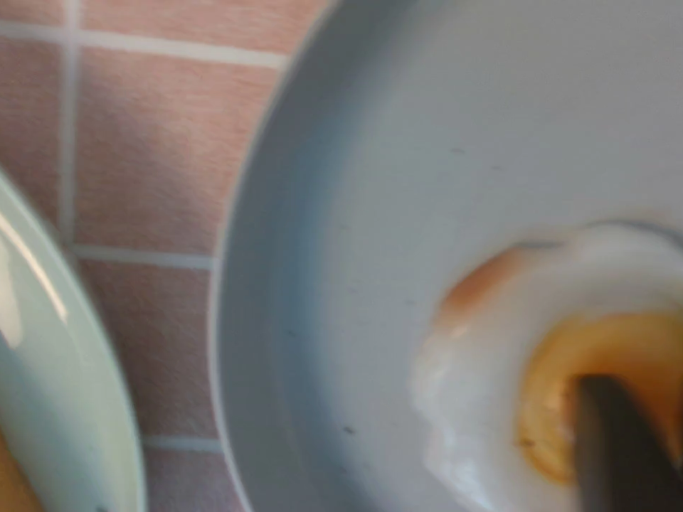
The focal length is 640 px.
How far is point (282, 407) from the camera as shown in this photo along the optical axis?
0.133m

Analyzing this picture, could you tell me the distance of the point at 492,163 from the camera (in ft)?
0.408

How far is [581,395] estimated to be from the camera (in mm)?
100

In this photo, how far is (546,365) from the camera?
12.7 centimetres

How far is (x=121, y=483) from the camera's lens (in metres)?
0.141

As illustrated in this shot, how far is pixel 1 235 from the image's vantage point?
0.438 feet

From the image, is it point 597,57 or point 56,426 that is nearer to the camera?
point 597,57

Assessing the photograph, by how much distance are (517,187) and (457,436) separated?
5.3 cm

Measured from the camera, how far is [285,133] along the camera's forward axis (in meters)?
0.124

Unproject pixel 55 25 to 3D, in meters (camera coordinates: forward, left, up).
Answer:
(0.128, 0.054, 0.044)

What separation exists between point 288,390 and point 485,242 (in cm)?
5.0

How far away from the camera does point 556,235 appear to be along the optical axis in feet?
0.415

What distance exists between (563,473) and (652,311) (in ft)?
0.124

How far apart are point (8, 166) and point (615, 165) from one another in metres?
0.119

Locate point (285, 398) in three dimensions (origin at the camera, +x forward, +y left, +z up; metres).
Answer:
(0.133, 0.011, -0.029)

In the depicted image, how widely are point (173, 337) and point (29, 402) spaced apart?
0.032 m

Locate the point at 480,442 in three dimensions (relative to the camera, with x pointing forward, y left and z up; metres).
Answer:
(0.132, -0.029, -0.039)

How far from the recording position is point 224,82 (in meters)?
0.129

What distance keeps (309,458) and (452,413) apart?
0.103 ft
